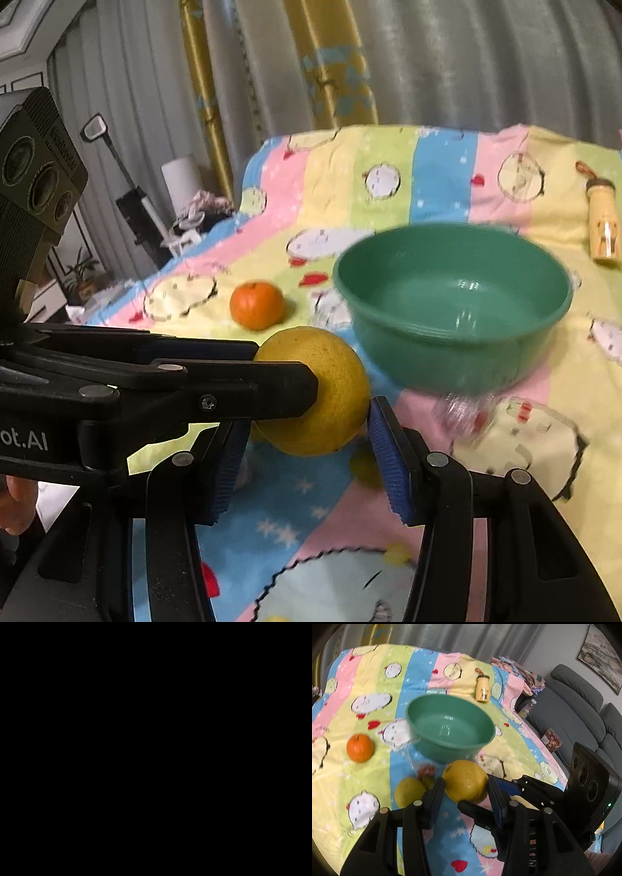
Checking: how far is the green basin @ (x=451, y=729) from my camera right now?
The green basin @ (x=451, y=729) has a depth from the camera of 33.7 cm.
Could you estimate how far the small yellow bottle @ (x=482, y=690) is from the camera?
From the viewpoint of this photo, the small yellow bottle @ (x=482, y=690) is 51.6 cm away.
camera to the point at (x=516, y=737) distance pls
From the lens, the point at (x=516, y=737) is about 46.2 cm away.
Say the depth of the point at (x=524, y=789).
From where the picture was taken, the point at (x=524, y=789) is about 13.9 cm away.
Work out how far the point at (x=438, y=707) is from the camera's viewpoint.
The point at (x=438, y=707) sits 31.5 cm from the camera.
